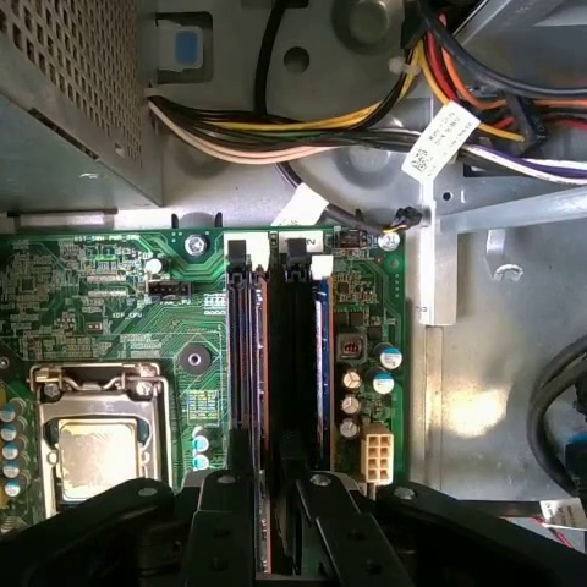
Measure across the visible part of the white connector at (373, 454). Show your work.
Physical size ≈ 1.2 cm
Edges: (361, 454), (393, 454)
Apparent size = 393 − 361 = 32 px
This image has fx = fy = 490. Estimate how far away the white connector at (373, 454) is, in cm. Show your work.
Depth = focal length × physical size ÷ apparent size = 490 × 1.2 ÷ 32 = 18.4 cm
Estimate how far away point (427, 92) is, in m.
0.179
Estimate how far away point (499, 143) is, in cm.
16.7
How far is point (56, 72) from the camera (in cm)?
7.7
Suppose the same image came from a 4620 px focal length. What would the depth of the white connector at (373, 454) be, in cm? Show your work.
Depth = focal length × physical size ÷ apparent size = 4620 × 1.2 ÷ 32 = 173.2 cm
